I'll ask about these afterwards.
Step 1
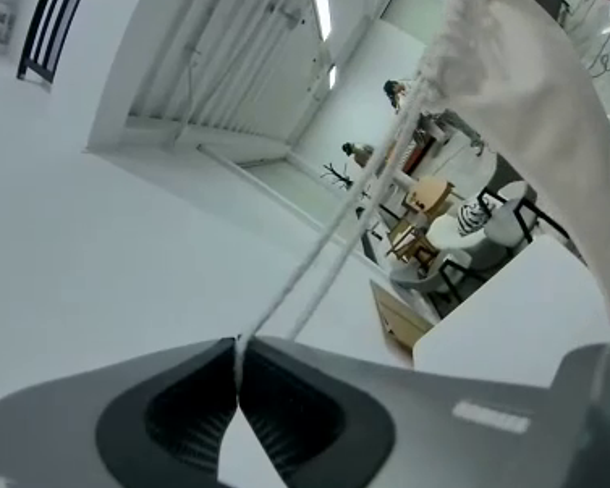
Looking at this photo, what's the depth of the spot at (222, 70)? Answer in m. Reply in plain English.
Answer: The distance between the camera and the spot at (222, 70) comes out to 1.73 metres.
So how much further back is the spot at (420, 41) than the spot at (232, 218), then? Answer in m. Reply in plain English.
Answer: The additional distance from the camera to the spot at (420, 41), beyond the spot at (232, 218), is 3.41 metres.
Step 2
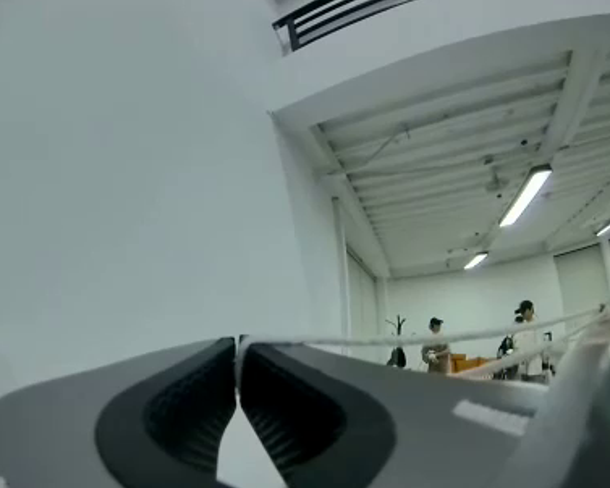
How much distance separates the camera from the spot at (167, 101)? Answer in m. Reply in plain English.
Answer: The distance from the camera to the spot at (167, 101) is 0.53 metres.
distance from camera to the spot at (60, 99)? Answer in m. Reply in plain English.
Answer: The spot at (60, 99) sits 0.26 metres from the camera.
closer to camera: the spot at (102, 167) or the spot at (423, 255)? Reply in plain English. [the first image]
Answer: When the spot at (102, 167) and the spot at (423, 255) are compared by distance to the camera, the closer is the spot at (102, 167).
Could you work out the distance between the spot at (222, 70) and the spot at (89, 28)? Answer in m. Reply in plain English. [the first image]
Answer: Taking depth into account, the spot at (222, 70) and the spot at (89, 28) are 1.33 metres apart.
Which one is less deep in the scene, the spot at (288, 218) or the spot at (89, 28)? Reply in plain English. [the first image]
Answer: Comparing the spot at (288, 218) with the spot at (89, 28), the nearer to the camera is the spot at (89, 28).
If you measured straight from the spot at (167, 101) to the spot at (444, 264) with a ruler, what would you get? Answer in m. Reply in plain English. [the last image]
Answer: Going straight from the spot at (167, 101) to the spot at (444, 264) covers 6.06 metres.
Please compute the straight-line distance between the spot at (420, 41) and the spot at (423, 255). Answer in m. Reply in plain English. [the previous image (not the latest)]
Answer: Going straight from the spot at (420, 41) to the spot at (423, 255) covers 5.52 metres.
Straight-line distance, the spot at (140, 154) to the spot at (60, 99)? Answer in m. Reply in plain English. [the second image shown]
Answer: Taking depth into account, the spot at (140, 154) and the spot at (60, 99) are 0.21 metres apart.
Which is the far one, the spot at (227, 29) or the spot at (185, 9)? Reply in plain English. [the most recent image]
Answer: Between the spot at (185, 9) and the spot at (227, 29), the one that lies farther from the camera is the spot at (227, 29).
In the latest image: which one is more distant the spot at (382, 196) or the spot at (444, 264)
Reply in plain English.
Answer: Between the spot at (382, 196) and the spot at (444, 264), the more distant from the lens is the spot at (444, 264).
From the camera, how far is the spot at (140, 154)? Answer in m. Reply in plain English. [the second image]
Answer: As far as I can tell, the spot at (140, 154) is 0.44 metres from the camera.
